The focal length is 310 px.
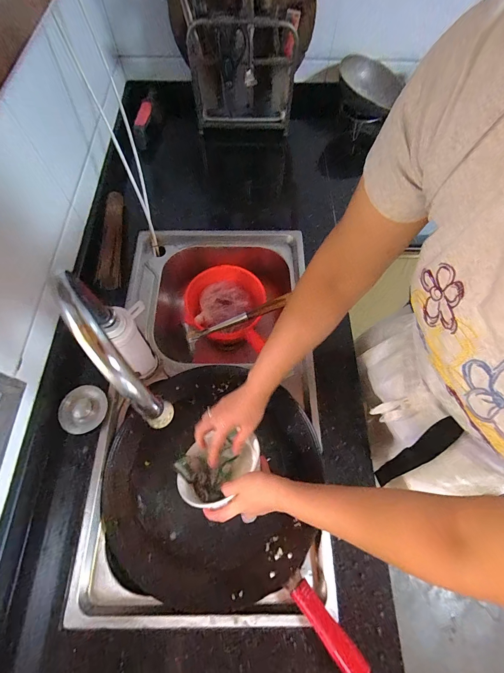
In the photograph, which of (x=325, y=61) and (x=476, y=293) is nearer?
(x=476, y=293)

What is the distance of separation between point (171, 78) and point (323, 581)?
126.0 centimetres

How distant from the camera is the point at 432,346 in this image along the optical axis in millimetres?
310

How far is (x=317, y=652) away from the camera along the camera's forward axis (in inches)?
17.13

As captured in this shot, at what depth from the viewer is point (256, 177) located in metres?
1.021

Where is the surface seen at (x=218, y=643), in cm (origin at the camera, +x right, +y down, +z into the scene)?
(-4.7, 43.3, 43.5)

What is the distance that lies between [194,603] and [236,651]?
0.268ft

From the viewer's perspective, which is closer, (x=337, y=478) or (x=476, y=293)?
(x=476, y=293)

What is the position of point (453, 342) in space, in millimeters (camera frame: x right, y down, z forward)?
(176, 5, 270)

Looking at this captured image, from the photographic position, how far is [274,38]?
27.90 inches

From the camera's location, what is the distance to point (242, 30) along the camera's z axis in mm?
670

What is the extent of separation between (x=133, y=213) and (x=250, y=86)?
433 millimetres

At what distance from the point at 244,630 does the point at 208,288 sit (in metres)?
0.660

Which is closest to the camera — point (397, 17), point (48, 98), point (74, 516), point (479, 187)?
point (479, 187)

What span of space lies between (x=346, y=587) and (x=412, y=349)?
376 mm

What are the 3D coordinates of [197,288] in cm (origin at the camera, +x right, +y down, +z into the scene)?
(-14.0, -12.3, 79.0)

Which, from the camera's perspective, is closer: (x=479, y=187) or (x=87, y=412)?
(x=479, y=187)

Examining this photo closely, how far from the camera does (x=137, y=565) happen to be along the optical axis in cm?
49.3

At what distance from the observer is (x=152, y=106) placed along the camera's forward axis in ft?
2.848

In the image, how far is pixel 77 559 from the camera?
0.482 meters

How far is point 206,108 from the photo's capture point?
0.870 meters

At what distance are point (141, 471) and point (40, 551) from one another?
175 millimetres

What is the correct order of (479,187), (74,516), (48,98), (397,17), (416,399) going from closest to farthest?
(479,187)
(416,399)
(74,516)
(48,98)
(397,17)
